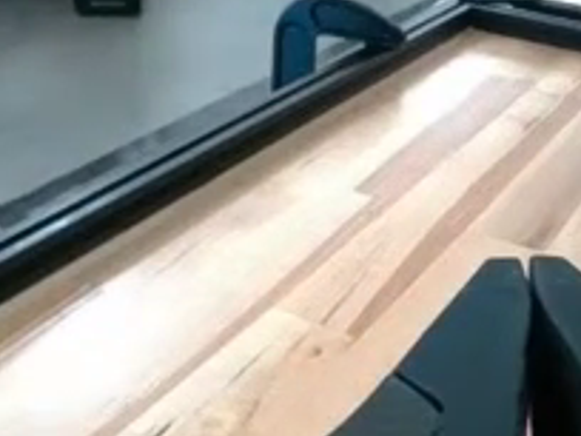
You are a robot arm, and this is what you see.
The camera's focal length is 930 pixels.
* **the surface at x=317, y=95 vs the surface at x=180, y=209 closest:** surface at x=180, y=209
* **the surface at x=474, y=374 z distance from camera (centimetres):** 7
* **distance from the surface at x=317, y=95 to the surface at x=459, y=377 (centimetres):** 54
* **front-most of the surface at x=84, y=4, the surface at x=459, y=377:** surface at x=459, y=377
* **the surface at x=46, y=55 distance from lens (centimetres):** 325
